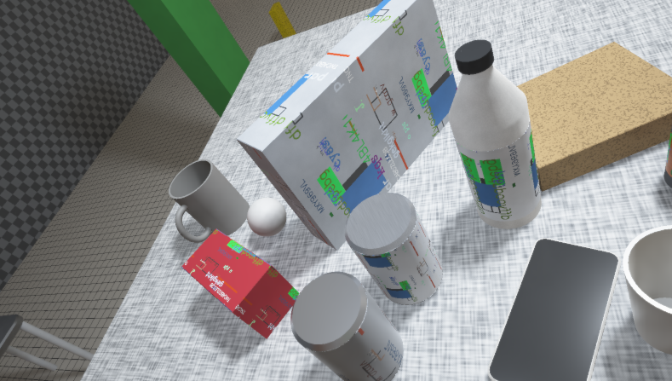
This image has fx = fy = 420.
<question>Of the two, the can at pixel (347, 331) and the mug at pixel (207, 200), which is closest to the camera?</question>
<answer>can</answer>
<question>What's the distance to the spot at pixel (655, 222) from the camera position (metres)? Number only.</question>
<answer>0.400</answer>
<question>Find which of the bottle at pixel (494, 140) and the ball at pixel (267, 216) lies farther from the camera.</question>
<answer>ball</answer>
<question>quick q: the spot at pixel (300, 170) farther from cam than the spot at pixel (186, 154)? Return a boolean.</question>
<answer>False</answer>
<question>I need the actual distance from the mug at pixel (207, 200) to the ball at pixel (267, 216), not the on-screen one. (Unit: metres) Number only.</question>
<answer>0.101</answer>
